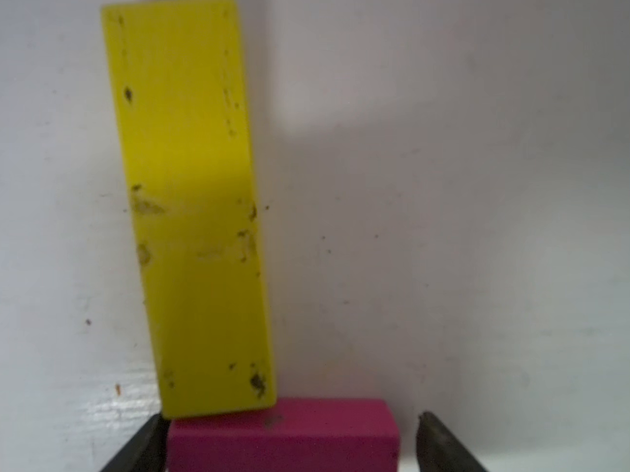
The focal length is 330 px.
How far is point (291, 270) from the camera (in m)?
0.09
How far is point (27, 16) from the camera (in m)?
0.07
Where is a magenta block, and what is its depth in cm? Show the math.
Location: (284, 464)
Opposite edges: (166, 466), (398, 464)
Size in pixels = sqrt((398 - 166)^2 + (466 - 464)^2) = 232 px
Real size ≈ 5.5 cm
Distance from the camera = focal length * real size / size in pixels = 330 * 5.5 / 232 = 7.8 cm
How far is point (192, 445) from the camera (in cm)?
7.5
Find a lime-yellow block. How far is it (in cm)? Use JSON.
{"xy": [190, 209], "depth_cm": 7.3}
